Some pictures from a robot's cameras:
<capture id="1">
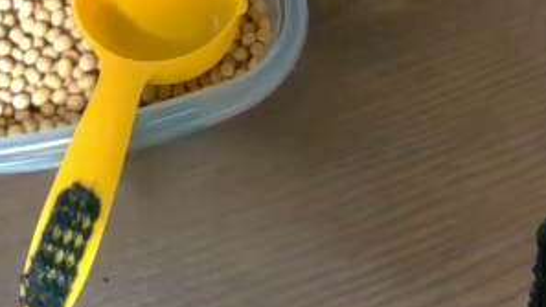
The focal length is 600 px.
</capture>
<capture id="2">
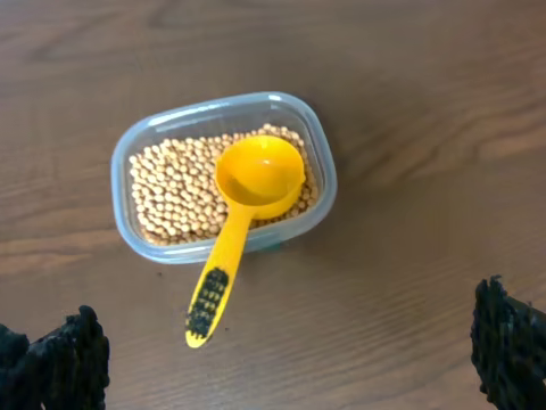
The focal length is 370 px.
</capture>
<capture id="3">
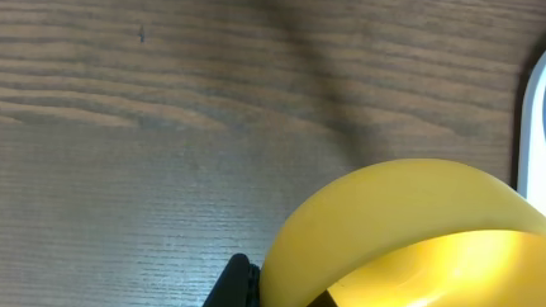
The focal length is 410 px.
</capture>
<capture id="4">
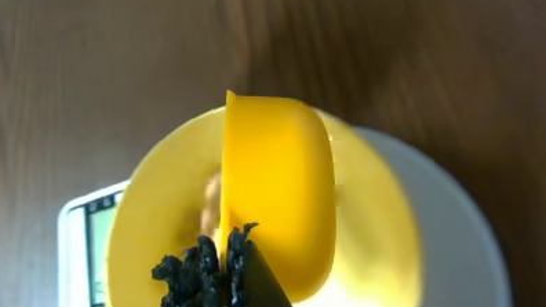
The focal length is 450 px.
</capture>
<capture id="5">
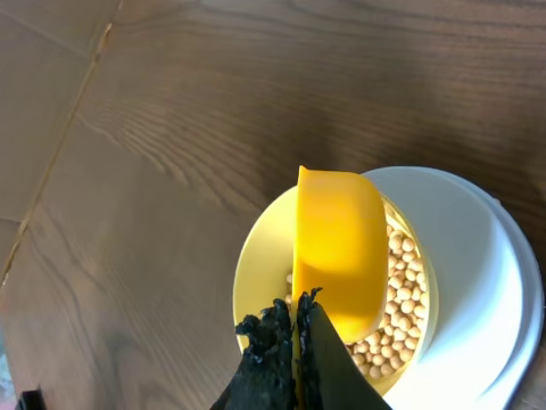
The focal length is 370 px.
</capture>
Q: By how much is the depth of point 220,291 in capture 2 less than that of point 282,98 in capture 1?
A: 60 mm.
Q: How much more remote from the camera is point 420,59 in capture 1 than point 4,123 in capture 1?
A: 79 mm.
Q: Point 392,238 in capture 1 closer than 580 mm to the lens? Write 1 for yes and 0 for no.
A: 1
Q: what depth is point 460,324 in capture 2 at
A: 292 mm.
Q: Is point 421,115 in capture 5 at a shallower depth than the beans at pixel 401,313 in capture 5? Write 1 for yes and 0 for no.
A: 0
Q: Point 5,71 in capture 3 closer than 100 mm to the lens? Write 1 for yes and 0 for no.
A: 0
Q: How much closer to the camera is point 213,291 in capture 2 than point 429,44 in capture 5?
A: 45 mm.
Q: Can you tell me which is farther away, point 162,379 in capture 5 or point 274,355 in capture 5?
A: Point 162,379 in capture 5.
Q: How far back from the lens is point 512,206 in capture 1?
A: 288 mm.
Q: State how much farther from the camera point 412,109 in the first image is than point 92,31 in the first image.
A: 78 mm.
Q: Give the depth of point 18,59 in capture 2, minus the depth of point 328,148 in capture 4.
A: 276 mm.
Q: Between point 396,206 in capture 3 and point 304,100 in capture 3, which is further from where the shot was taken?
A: Point 304,100 in capture 3.
